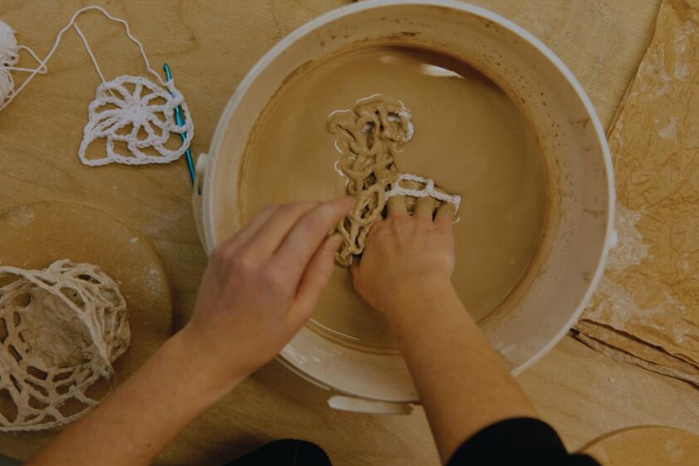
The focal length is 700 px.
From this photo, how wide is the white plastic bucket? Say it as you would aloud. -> thirty-seven centimetres
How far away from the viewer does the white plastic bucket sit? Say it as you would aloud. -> sixty-seven centimetres
